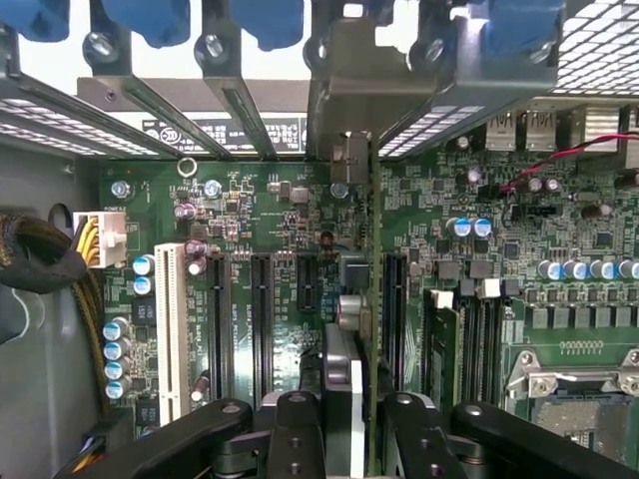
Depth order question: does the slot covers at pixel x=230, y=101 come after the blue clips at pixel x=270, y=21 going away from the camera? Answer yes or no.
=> Yes.
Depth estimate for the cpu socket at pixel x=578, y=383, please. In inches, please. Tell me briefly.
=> 7.6 in, roughly.
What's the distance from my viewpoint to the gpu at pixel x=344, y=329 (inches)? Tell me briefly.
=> Roughly 5.5 in.
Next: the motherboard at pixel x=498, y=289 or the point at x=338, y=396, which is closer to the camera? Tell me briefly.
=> The point at x=338, y=396 is nearer the lens.
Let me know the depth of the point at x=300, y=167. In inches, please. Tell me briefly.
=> That's 7.1 in.
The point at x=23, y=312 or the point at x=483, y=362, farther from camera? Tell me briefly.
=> That's the point at x=483, y=362.
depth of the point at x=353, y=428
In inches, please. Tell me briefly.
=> Close to 4.3 in.
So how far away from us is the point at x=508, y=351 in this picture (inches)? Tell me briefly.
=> Approximately 7.5 in.
